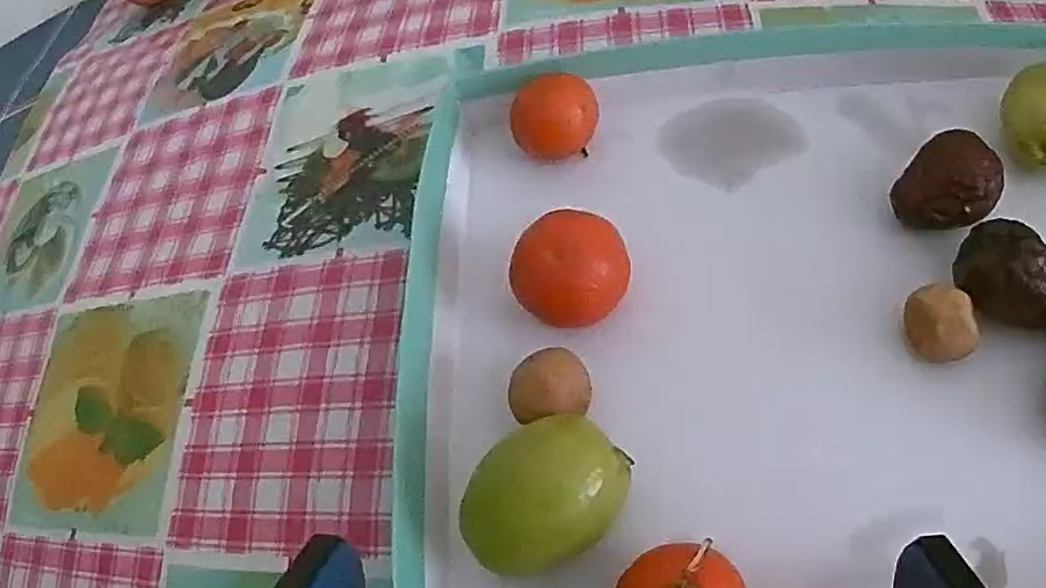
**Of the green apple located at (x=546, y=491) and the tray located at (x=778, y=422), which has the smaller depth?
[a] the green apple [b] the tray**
a

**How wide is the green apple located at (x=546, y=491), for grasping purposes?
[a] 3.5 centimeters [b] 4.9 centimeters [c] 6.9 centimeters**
b

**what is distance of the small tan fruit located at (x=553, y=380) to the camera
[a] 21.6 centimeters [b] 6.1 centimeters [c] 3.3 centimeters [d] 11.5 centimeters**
a

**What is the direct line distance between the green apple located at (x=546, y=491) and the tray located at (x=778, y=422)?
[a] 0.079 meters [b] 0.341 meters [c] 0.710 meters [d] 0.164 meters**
a

